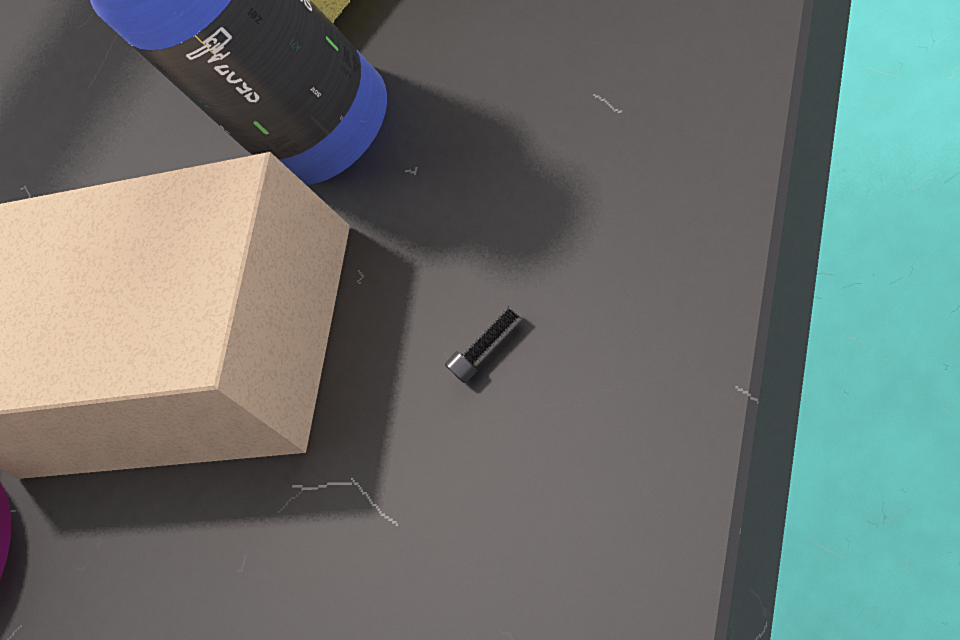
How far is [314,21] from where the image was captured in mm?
508

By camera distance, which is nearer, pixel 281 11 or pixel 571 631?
pixel 571 631

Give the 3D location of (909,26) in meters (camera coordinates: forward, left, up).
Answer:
(1.397, -0.340, 0.232)

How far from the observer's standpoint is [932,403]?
48.73 inches

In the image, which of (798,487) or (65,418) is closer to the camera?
(65,418)

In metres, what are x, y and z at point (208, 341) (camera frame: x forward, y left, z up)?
(0.465, 0.071, -0.006)

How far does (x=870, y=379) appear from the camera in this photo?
1.27 m

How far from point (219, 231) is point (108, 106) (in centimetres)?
14.2

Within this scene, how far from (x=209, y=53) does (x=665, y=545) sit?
18.5 centimetres

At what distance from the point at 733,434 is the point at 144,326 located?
164mm

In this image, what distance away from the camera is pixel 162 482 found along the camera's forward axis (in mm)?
510

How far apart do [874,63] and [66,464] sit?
1007mm

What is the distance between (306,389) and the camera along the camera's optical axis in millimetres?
491

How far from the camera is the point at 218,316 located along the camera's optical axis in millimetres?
467

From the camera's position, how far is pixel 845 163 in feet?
4.48

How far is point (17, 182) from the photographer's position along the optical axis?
23.99 inches

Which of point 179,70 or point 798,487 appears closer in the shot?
point 179,70

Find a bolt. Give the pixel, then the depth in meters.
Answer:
(481, 345), 0.469 meters
